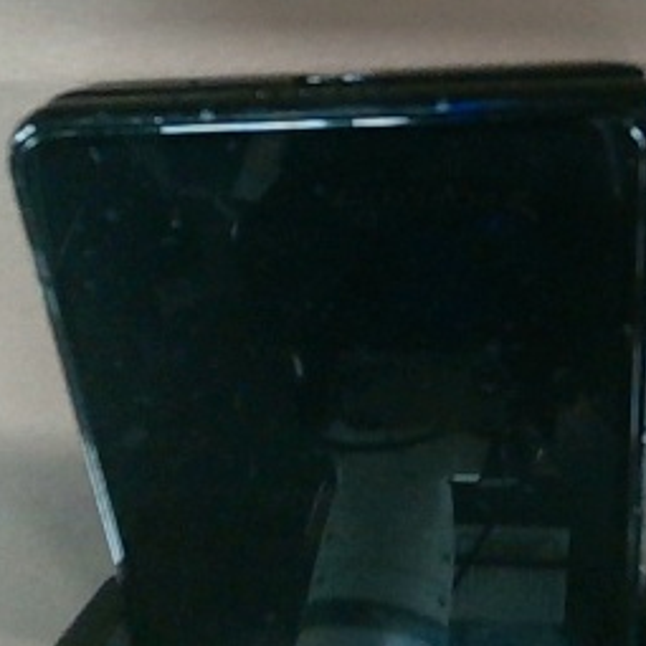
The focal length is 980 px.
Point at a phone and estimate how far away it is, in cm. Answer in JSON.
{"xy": [350, 300], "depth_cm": 11.0}
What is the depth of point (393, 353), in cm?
11.3
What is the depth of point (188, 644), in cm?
13.2
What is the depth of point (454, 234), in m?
0.106
